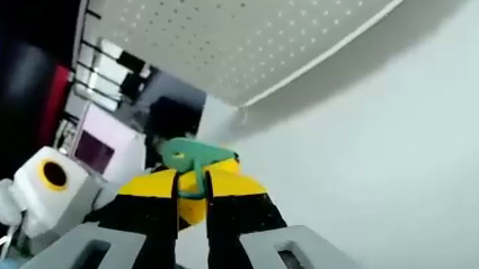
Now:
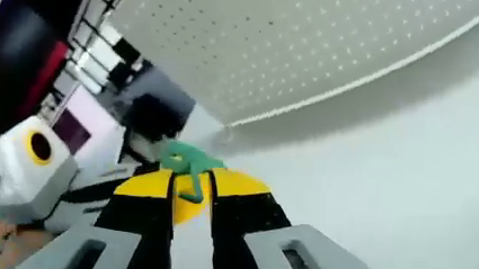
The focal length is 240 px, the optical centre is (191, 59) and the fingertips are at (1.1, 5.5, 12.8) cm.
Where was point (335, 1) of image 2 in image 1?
out of view
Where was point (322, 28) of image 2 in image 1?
out of view
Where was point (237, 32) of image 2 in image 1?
[222, 11]
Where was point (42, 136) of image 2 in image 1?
[54, 164]
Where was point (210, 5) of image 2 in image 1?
out of view
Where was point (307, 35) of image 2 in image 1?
out of view
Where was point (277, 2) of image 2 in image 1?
out of view
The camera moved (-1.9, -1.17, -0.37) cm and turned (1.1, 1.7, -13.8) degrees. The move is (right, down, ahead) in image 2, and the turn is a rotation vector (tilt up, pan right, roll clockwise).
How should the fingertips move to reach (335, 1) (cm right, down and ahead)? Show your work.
In image 1: out of view, so can't triangulate
Estimated depth ~ 26.9 cm
Right of the camera ~ 19.0 cm
Down from the camera ~ -7.6 cm
From the fingertips = (right, down, depth) - fingertips = (19.0, -7.6, 26.9) - (1.1, 5.5, 12.8) = (17.9, -13.1, 14.1) cm
If I closed now, would that point be between the fingertips? no
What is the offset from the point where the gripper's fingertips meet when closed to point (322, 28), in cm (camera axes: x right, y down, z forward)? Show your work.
In image 1: out of view, so can't triangulate
Estimated depth ~ 30.2 cm
Right of the camera ~ 18.7 cm
Down from the camera ~ -4.4 cm
From the fingertips = (right, down, depth) - fingertips = (18.7, -4.4, 30.2) - (1.1, 5.5, 12.8) = (17.6, -9.9, 17.4) cm
If I closed now, would that point be between the fingertips? no
